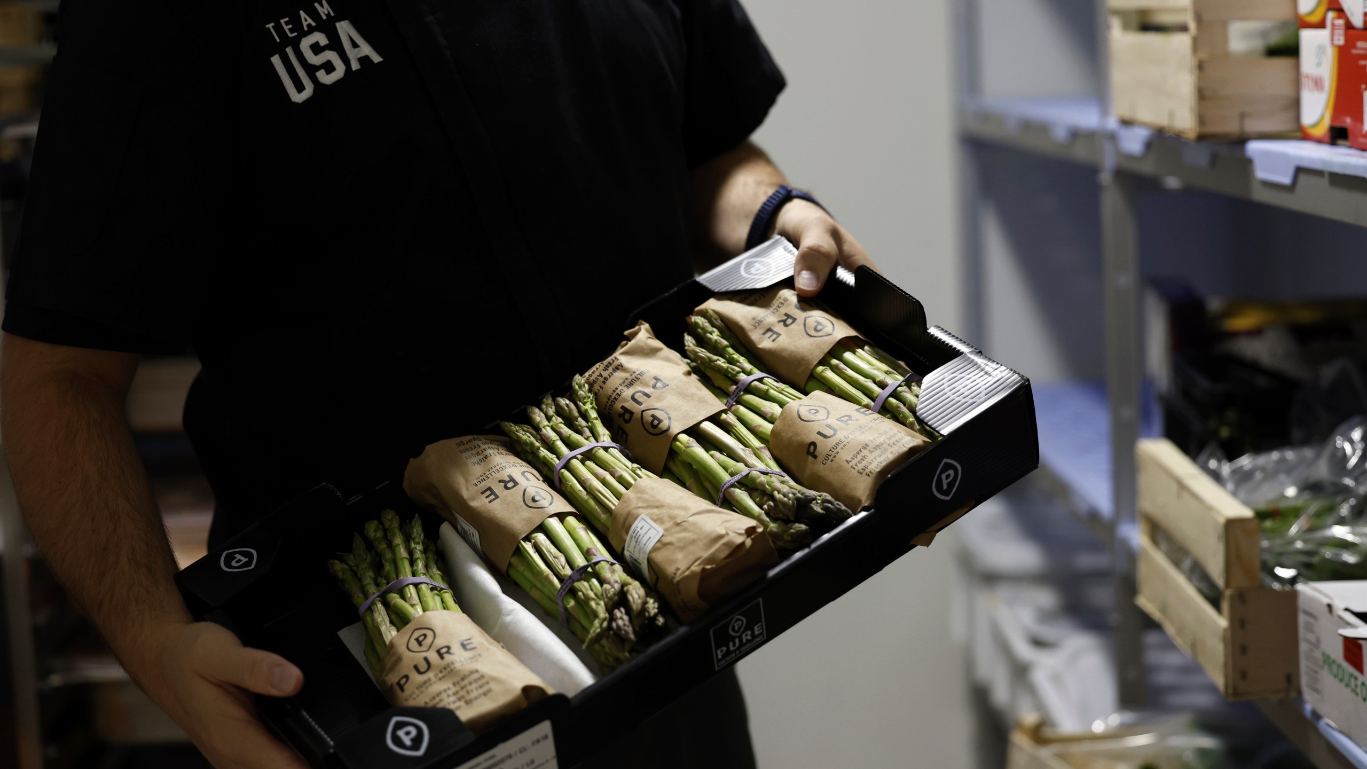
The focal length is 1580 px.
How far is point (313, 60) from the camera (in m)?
1.682
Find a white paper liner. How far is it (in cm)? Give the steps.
Location: (514, 619)
Opposite edges: (440, 546), (585, 685)
Size in the image = sqrt((585 - 440)^2 + (685 - 546)^2) = 201 px
Actual size ≈ 18.4 cm
Distance = focal length * actual size / size in the image = 1580 * 18.4 / 201 = 144.6 cm
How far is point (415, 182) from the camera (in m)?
1.742
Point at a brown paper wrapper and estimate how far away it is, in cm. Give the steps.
Location: (689, 545)
Opposite edges: (614, 509), (757, 578)
Size in the image = sqrt((757 - 614)^2 + (578 - 509)^2) = 159 px
Actual size ≈ 14.2 cm
Distance = focal length * actual size / size in the image = 1580 * 14.2 / 159 = 141.1 cm
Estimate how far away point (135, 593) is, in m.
1.556
